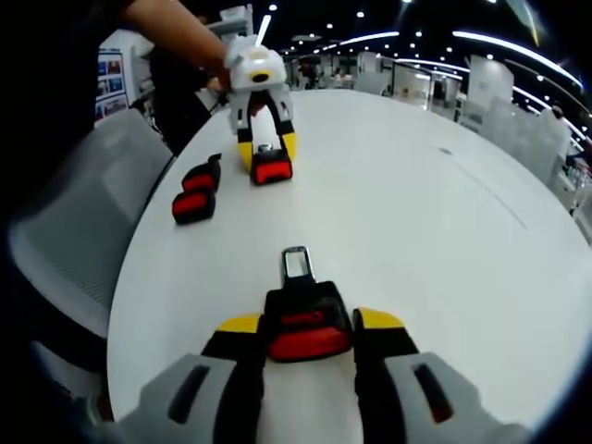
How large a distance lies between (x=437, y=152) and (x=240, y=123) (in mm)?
404

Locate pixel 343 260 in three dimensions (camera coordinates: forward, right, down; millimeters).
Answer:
(158, 33, 28)

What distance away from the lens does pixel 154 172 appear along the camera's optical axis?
1.015 ft

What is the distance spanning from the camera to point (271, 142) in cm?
37.1

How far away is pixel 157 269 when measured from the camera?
15.4 cm

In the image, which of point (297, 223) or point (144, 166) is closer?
point (297, 223)

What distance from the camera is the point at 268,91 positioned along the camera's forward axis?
23.5 centimetres

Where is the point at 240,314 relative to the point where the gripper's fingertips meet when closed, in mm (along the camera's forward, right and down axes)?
(0, -49, 2)

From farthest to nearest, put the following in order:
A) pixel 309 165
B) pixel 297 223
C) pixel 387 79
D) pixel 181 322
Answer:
pixel 387 79, pixel 309 165, pixel 297 223, pixel 181 322

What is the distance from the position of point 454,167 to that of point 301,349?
0.399 metres

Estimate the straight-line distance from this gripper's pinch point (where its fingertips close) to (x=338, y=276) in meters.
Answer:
0.039

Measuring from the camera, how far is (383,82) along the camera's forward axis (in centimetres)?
114.6

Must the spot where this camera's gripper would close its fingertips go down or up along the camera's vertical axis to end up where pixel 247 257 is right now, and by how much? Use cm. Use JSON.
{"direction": "up", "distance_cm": 3.4}

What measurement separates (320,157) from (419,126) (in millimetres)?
464

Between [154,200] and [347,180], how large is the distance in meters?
0.307

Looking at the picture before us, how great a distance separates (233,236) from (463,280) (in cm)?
22.5

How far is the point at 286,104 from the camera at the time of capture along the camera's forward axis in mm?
250

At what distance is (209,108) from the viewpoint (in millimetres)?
953

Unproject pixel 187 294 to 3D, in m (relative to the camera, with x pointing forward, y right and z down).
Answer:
(0.136, -0.098, 0.058)

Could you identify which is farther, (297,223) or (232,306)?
(297,223)

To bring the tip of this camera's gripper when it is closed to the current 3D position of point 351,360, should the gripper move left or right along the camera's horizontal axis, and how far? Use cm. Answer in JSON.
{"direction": "right", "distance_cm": 2.6}

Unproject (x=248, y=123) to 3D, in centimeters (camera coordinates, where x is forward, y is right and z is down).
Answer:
(24.8, -8.0, -15.0)

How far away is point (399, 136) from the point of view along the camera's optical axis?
39.7 cm

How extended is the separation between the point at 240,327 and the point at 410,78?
6.699 metres

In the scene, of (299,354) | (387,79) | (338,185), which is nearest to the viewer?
(299,354)

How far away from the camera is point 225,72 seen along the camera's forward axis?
0.702ft
